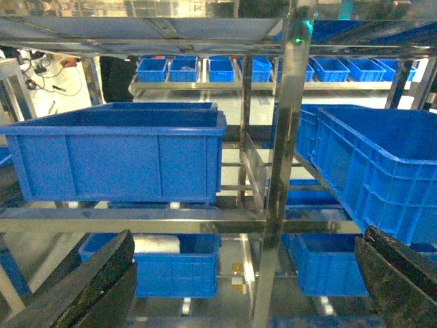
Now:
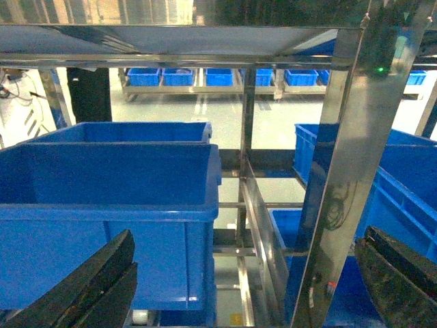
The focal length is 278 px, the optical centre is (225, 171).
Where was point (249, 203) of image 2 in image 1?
[247, 163]
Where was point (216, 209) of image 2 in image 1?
[223, 130]
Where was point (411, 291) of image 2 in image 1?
on the gripper
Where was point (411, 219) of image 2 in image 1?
[350, 143]
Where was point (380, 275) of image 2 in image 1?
on the gripper
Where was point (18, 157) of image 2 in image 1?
[74, 119]
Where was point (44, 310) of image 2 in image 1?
on the gripper
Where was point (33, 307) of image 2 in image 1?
on the gripper
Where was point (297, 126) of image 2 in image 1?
hidden
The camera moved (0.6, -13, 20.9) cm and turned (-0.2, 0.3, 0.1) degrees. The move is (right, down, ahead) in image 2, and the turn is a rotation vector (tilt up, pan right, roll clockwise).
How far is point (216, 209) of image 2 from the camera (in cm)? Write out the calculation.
Match in image 1: (223, 130)
Lens distortion: small
With the camera's turn undone = (223, 130) rotated by (0.2, -0.3, -0.1) degrees = (221, 129)
Disparity in y = 129 - 209 = -80 px
Pixels from centre = 129 - 171 = -42 px
Depth = (focal length * move down - pixels from centre * move ahead) / disparity = (278 * (-13) - (-42) * 20.9) / (-80) = (-3614 - (-877.8)) / (-80) = -2736.2 / (-80) = 34.2 cm
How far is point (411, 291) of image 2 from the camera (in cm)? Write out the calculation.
Match in image 1: it moves with the camera, so can't triangulate
Depth by eye ~ 7.8 cm
